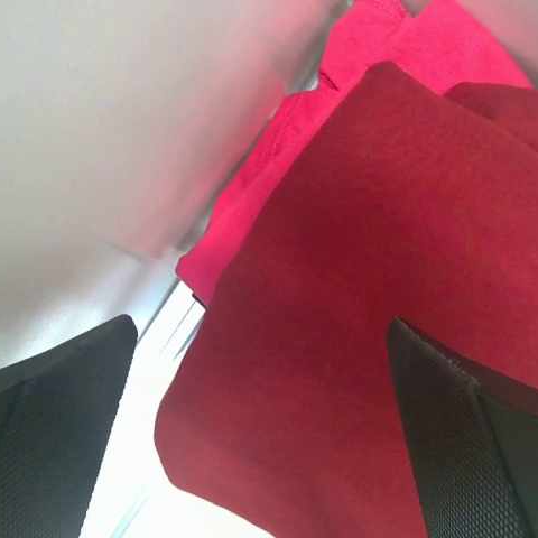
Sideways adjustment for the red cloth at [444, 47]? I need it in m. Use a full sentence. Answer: The sideways correction needed to align the end effector with the red cloth at [444, 47] is 0.09 m to the right.
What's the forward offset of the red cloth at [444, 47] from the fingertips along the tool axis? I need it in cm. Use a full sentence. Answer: The along-axis distance from the fingertips to the red cloth at [444, 47] works out to 13 cm.
